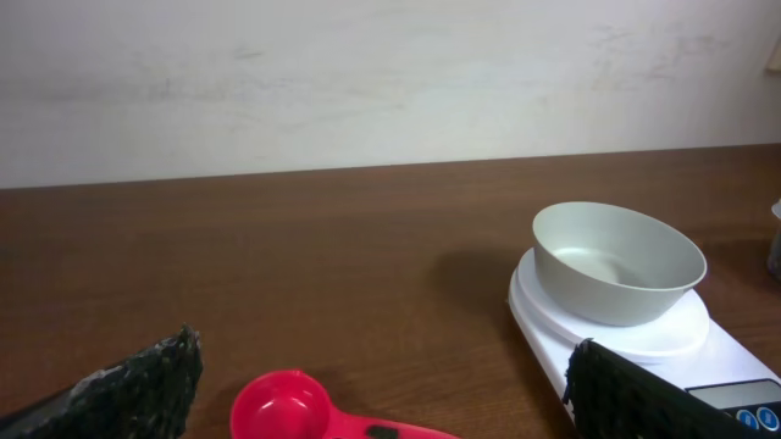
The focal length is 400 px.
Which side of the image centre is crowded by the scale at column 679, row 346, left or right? right
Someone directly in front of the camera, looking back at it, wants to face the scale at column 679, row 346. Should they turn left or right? left
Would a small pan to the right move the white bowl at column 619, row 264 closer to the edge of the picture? no
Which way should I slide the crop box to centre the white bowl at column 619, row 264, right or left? right
